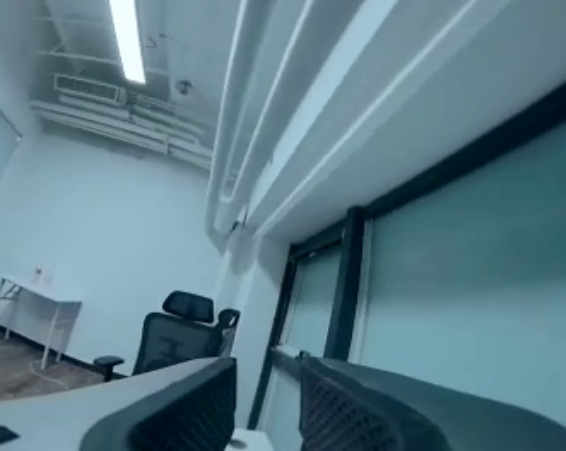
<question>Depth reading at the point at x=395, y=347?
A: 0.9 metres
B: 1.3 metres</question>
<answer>A</answer>
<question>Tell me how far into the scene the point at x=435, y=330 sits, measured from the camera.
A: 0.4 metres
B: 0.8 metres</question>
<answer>B</answer>
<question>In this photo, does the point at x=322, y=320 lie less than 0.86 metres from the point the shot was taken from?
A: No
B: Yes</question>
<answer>A</answer>
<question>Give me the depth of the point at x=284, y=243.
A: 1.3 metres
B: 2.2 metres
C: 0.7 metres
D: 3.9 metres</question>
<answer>B</answer>
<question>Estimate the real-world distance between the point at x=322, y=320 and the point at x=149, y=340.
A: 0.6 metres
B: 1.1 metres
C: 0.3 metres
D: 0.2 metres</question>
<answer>B</answer>
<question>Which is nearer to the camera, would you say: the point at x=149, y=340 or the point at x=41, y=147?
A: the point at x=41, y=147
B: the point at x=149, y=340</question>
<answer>B</answer>
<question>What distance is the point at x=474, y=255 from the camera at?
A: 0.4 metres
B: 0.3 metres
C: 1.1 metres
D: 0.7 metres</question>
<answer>D</answer>
